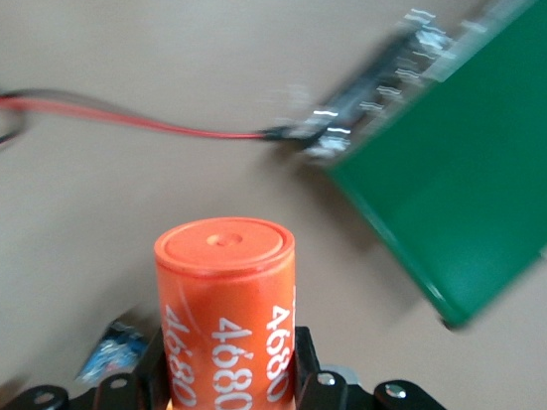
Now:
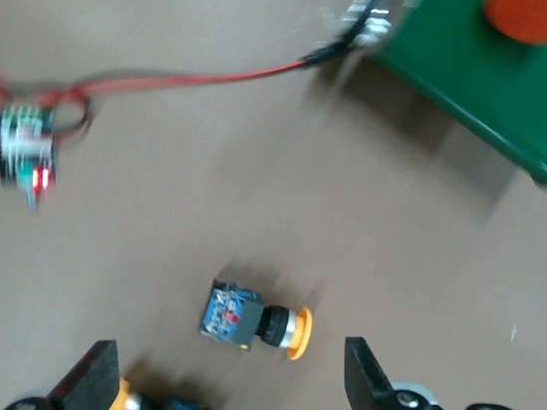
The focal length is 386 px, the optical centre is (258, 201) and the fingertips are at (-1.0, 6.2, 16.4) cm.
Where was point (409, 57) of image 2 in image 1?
[358, 180]
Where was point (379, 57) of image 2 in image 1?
[332, 171]
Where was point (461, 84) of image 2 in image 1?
[397, 216]
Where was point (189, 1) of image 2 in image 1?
[161, 39]
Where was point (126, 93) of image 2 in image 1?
[67, 118]
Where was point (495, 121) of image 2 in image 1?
[414, 250]
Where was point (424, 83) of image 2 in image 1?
[365, 207]
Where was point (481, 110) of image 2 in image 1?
[406, 239]
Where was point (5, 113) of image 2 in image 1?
out of view
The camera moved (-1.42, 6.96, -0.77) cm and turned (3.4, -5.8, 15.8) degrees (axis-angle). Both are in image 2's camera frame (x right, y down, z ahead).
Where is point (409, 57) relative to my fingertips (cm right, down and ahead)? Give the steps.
Same point in image 1: (358, 180)
Lens distortion: small
Without the rotation = (358, 180) rotated by (-3.4, 5.8, -15.8) degrees = (393, 170)
Shift in y = 170 - 57 = 113 px
Pixels from centre = 170 - 201 = -31 px
Depth = (focal length * move down - pixels from centre * move ahead) / shift = (386 * 6.96 - (-31) * (-0.77)) / 113 = (2686.56 - 23.87) / 113 = 2662.69 / 113 = 23.6 cm
Right of the camera = (x - centre x) * depth / focal length = (409 - 258) * 23.6 / 386 = 9.2 cm
Down from the camera = (y - centre y) * depth / focal length = (57 - 201) * 23.6 / 386 = -8.8 cm
Offset = (right, down, depth) - fingertips = (9.2, -8.8, 23.6) - (-1.0, 6.2, 16.4) = (10.2, -15.0, 7.2) cm
Would closing now pinch that exact spot? no
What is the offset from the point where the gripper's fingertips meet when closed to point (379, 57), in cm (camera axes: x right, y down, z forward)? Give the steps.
Same point in image 1: (332, 171)
Lens distortion: small
Without the rotation = (332, 171) rotated by (-3.4, 5.8, -15.8) degrees = (364, 168)
Shift in y = 168 - 57 = 111 px
Pixels from centre = 168 - 201 = -33 px
Depth = (focal length * move down - pixels from centre * move ahead) / shift = (386 * 6.96 - (-33) * (-0.77)) / 111 = (2686.56 - 25.41) / 111 = 2661.15 / 111 = 24.0 cm
Right of the camera ≈ 7.6 cm
Down from the camera ≈ -9.1 cm
Offset = (right, down, depth) - fingertips = (7.6, -9.1, 24.0) - (-1.0, 6.2, 16.4) = (8.6, -15.3, 7.6) cm
Would closing now pinch that exact spot? no
